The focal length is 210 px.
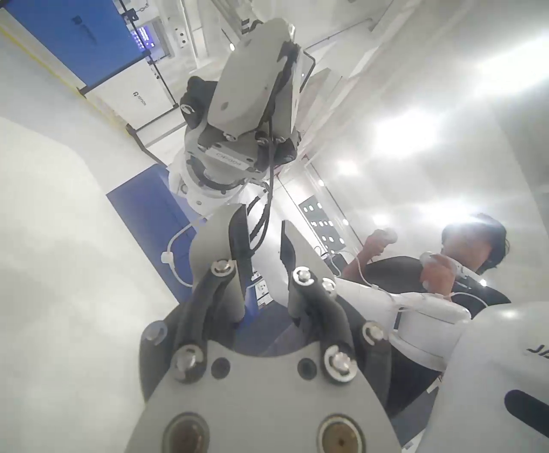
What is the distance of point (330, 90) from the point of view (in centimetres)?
519.6

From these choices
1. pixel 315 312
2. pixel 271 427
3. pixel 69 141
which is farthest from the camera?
pixel 69 141

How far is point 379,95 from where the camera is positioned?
174.14 inches

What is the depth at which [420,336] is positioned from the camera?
367 mm

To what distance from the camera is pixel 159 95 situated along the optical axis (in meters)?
3.658

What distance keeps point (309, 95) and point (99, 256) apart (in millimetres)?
6774

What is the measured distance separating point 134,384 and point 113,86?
4205 millimetres

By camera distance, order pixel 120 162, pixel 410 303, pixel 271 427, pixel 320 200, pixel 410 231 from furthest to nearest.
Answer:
pixel 320 200, pixel 410 231, pixel 120 162, pixel 410 303, pixel 271 427

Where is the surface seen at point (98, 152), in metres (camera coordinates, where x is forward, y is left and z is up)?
(2.321, 1.976, 0.870)

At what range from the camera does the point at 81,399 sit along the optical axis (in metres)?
0.226

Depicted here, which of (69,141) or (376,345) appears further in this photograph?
(69,141)

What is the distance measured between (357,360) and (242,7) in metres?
5.692

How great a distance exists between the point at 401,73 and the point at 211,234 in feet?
18.113

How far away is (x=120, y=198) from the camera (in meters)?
0.645

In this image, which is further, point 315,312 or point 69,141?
point 69,141

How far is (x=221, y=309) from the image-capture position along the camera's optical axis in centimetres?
8.4

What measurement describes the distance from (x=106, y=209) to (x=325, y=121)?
669.3 cm

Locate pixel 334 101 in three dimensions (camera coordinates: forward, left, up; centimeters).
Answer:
(527.3, -177.6, 327.0)

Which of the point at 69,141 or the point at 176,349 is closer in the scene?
the point at 176,349

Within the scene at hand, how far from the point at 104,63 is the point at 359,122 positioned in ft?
17.410

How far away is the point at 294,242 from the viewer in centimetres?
11.2

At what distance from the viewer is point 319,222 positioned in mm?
7383

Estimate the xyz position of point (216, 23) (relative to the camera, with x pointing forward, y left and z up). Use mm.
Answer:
(4286, 1106, 4507)
